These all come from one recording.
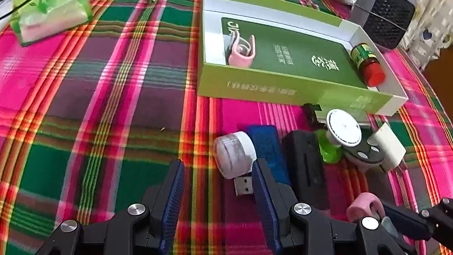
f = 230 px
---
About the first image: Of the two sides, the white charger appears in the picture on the right.
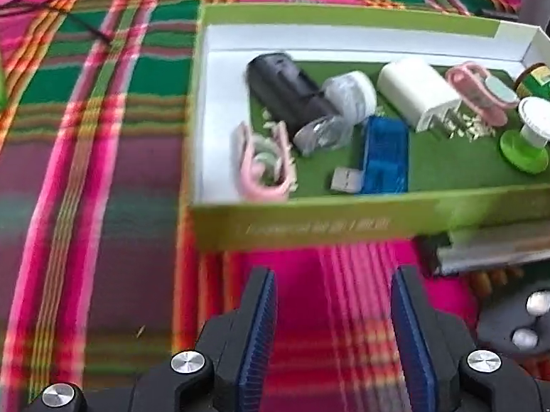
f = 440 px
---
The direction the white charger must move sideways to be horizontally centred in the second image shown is left.
